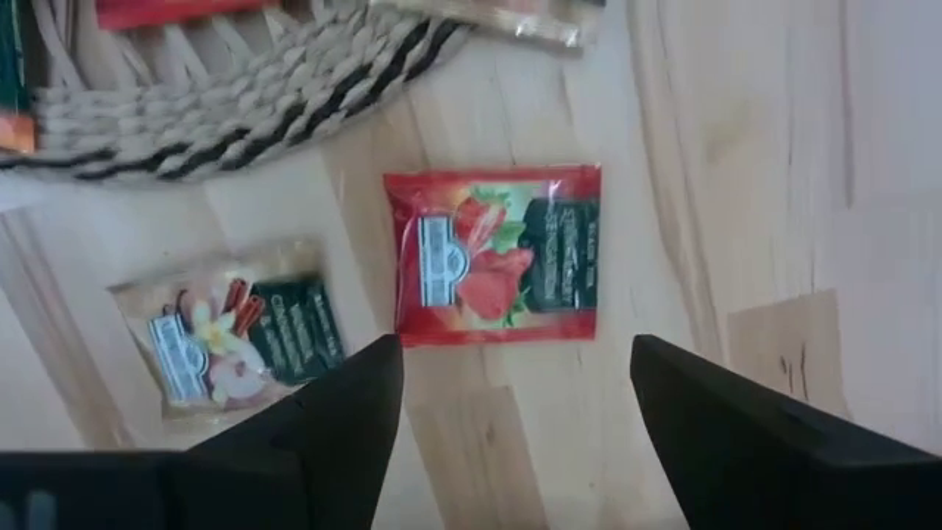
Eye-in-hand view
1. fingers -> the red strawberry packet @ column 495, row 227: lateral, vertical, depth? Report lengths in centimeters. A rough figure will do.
left 0 cm; up 1 cm; forward 6 cm
